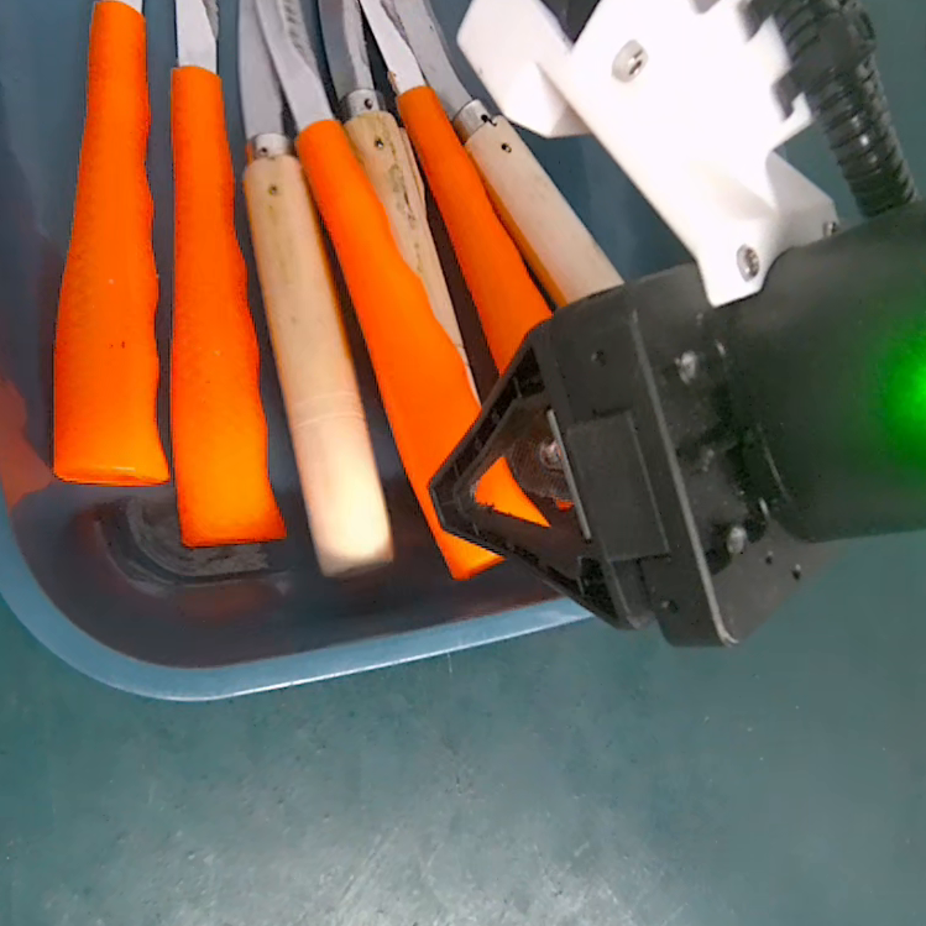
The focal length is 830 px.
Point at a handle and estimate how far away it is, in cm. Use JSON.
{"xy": [101, 423], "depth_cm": 24.9}
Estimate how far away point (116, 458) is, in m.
0.249
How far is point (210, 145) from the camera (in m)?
0.272
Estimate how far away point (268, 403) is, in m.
0.285
